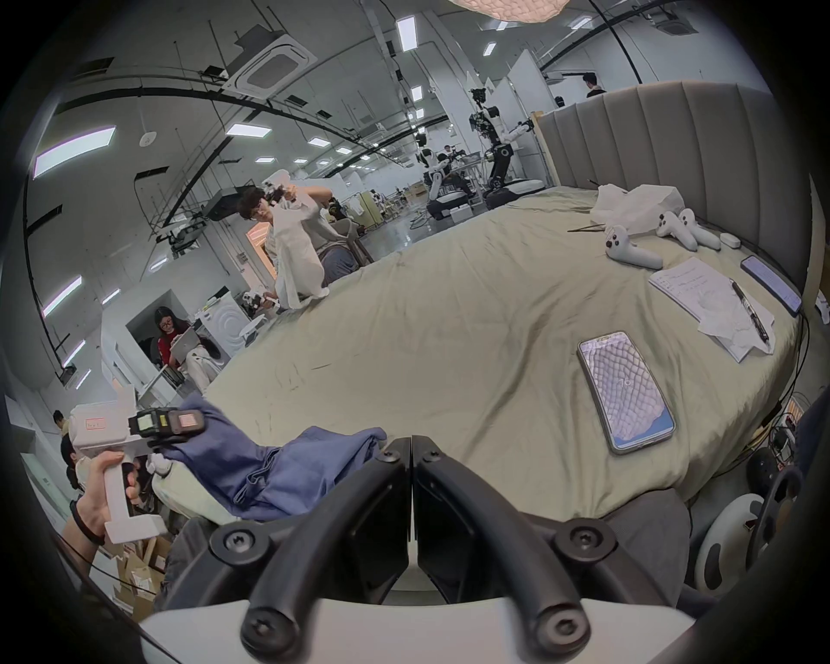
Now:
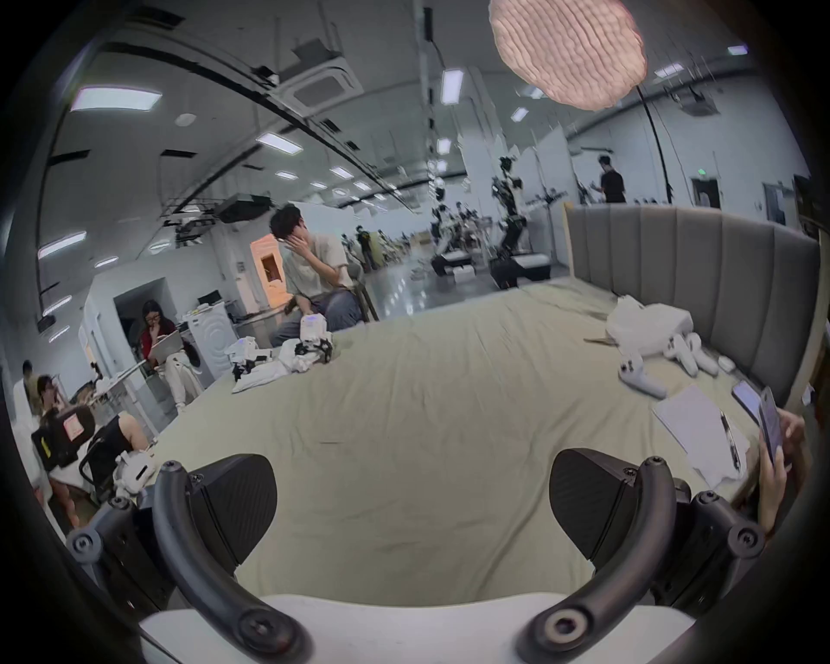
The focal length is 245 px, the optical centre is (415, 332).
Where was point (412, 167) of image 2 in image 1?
[391, 122]
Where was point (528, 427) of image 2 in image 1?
[506, 310]
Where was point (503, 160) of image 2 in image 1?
[475, 91]
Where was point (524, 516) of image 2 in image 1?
[503, 396]
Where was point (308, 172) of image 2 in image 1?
[285, 150]
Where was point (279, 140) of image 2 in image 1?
[247, 127]
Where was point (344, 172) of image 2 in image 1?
[322, 141]
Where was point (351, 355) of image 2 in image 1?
[345, 294]
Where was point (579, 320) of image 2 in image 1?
[563, 217]
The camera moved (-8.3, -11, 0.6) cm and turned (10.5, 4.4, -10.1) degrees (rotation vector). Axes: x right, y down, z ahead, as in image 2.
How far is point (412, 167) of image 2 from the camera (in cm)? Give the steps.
In image 1: (391, 122)
Lens distortion: too large to triangulate
Depth ≈ 640.1 cm
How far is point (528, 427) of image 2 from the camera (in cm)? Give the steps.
In image 1: (506, 310)
Lens distortion: too large to triangulate
Depth ≈ 39.2 cm
